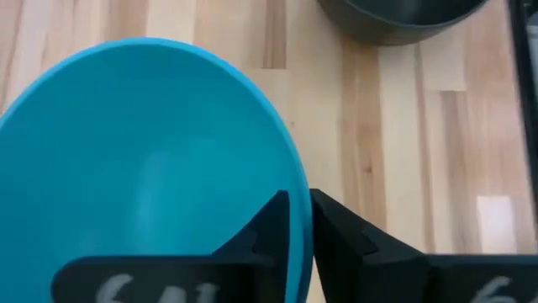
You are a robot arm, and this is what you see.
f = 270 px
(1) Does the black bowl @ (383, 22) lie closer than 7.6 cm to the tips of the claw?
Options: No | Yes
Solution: No
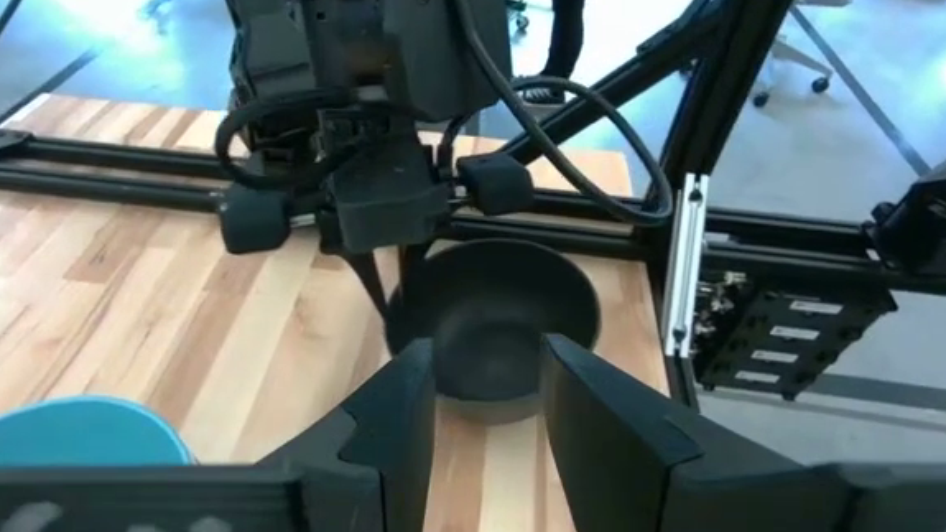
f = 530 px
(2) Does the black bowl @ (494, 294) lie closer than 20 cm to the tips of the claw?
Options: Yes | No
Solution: No
